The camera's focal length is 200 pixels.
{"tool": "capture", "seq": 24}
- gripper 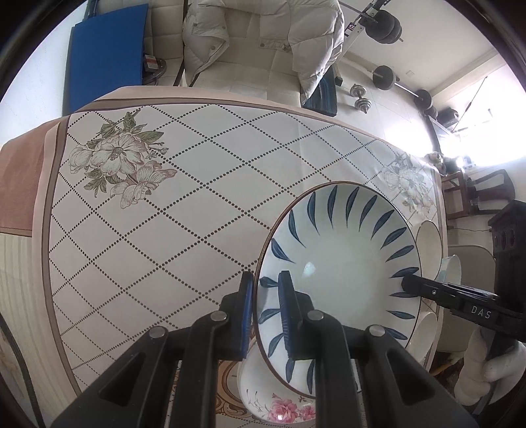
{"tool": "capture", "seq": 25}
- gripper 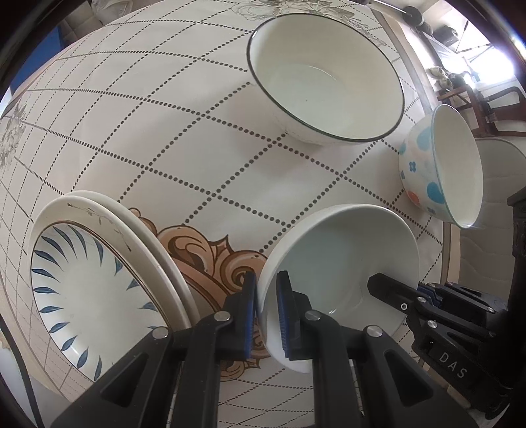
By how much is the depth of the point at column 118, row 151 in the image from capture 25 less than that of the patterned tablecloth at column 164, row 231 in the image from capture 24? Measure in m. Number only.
0.090
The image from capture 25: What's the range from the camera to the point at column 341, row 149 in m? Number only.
0.160
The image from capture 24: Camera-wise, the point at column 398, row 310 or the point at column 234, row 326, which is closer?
point at column 234, row 326
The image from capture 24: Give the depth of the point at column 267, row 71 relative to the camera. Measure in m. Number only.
0.651
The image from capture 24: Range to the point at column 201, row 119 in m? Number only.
0.253
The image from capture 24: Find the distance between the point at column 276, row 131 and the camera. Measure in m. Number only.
0.279
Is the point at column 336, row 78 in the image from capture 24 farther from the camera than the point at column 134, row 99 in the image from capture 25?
Yep.
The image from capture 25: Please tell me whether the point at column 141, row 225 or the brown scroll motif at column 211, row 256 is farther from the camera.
brown scroll motif at column 211, row 256
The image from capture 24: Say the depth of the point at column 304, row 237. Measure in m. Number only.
0.139
